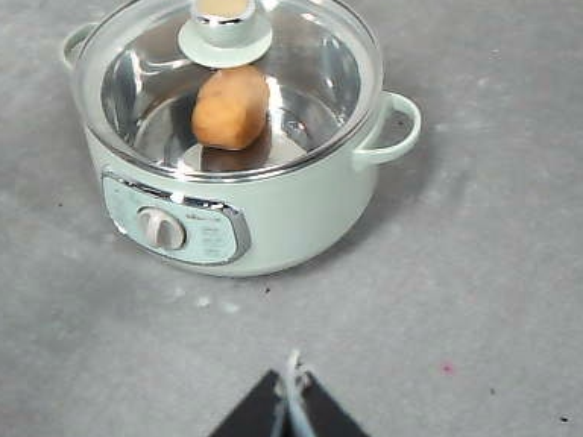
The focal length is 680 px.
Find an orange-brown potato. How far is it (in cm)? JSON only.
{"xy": [233, 96], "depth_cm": 56.3}
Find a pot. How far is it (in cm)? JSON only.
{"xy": [263, 208], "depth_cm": 49.1}
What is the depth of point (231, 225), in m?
0.496
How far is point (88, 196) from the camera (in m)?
0.631
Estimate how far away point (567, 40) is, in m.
0.753
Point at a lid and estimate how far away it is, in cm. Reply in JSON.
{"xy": [146, 61], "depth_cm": 59.2}
